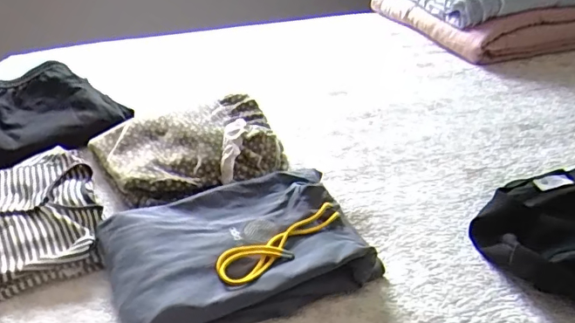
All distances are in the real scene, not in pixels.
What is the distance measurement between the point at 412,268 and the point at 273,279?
204 millimetres

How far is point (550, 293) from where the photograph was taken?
0.633 metres

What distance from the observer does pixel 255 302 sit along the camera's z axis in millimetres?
594

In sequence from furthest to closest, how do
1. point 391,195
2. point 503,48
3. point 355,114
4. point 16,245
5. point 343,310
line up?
point 503,48 → point 355,114 → point 391,195 → point 16,245 → point 343,310

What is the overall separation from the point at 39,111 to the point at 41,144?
0.133 metres

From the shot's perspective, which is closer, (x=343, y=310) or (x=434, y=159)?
(x=343, y=310)

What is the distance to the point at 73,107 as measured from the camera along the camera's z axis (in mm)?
987

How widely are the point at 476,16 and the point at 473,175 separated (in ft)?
2.077

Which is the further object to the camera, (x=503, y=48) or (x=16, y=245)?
(x=503, y=48)

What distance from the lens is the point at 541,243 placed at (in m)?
0.682

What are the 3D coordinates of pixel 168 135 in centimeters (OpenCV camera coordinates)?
(-20.2, -4.4, 86.5)

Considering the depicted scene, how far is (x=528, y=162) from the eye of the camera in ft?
3.093

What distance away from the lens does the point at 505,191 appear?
76.8 centimetres

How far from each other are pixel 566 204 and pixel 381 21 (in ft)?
3.256

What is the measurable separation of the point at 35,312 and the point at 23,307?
2.0 centimetres

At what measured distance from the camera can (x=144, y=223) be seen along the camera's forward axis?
679 millimetres

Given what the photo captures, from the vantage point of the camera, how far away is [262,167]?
32.06 inches

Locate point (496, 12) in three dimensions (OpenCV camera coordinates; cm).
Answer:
(55.2, -39.2, 132.8)

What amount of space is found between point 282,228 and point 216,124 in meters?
0.289

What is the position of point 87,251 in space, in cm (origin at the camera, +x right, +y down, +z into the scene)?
(-26.5, 12.0, 67.2)

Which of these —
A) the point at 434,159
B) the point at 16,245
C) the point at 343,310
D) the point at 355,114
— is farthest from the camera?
the point at 355,114

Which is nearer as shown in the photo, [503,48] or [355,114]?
[355,114]

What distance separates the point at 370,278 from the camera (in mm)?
653
